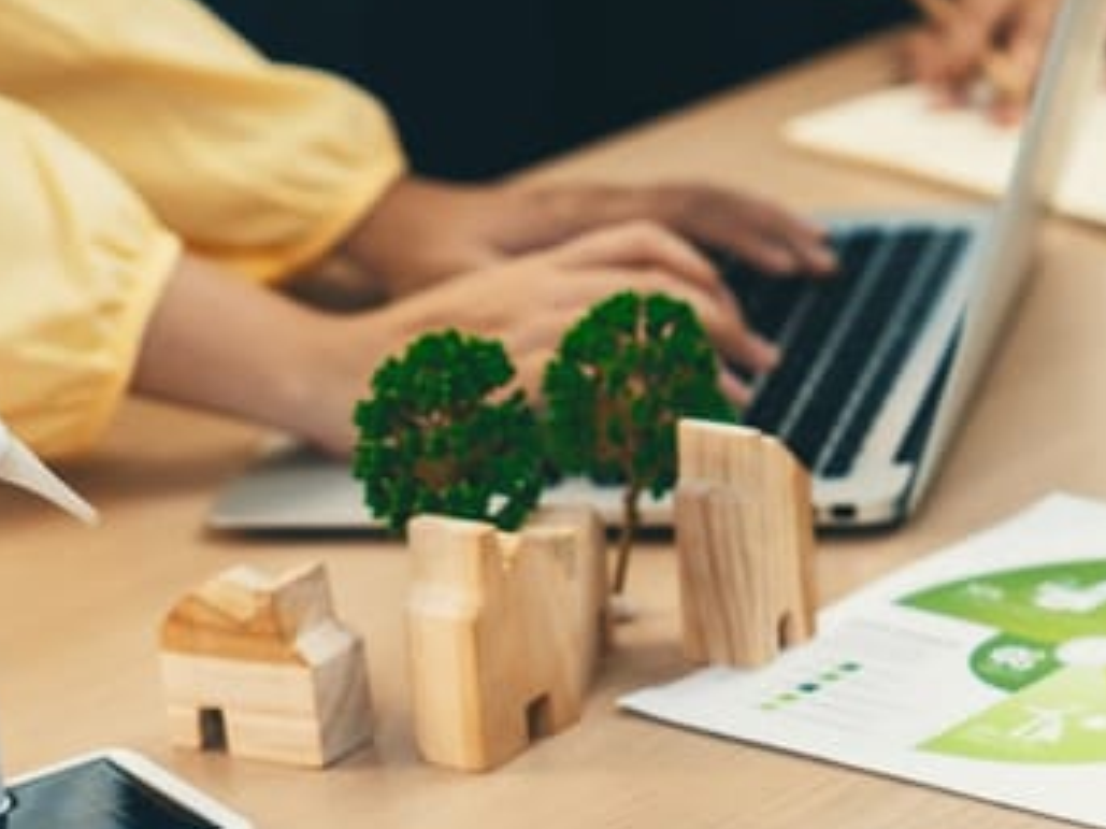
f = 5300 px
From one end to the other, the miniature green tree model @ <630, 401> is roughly nine centimetres.
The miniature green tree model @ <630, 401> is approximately six centimetres in width.
